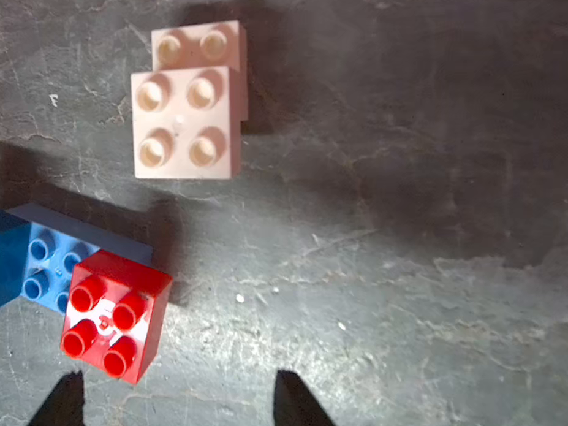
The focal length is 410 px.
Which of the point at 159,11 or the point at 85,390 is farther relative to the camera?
the point at 85,390

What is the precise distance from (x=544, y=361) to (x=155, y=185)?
0.475ft

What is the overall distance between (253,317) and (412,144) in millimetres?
84

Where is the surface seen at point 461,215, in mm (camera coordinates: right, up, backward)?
(56, 0, -161)

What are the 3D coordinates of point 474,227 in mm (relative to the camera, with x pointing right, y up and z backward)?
(60, -3, -162)

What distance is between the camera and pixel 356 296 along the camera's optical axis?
6.64 inches

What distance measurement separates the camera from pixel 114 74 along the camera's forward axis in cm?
15.8

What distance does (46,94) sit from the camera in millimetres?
161

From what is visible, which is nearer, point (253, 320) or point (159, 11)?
point (159, 11)

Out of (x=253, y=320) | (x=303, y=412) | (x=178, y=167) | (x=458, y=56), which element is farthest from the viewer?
(x=253, y=320)

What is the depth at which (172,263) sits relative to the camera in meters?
0.171

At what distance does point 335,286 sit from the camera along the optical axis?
168mm

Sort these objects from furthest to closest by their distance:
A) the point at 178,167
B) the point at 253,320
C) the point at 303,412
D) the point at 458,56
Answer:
the point at 253,320
the point at 458,56
the point at 178,167
the point at 303,412

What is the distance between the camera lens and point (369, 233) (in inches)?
6.46

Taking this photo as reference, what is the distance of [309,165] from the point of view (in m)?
0.161

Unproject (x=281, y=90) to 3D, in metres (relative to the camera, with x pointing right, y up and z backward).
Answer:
(-0.002, 0.043, -0.156)

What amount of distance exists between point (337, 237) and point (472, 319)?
0.049 metres

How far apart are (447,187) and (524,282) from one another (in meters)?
0.037

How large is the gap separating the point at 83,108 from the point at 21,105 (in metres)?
0.032

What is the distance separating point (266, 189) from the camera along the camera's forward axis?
0.163 meters

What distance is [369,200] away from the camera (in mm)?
162

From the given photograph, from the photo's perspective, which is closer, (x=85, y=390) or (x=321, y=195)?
(x=321, y=195)

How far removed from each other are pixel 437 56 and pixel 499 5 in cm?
2.2
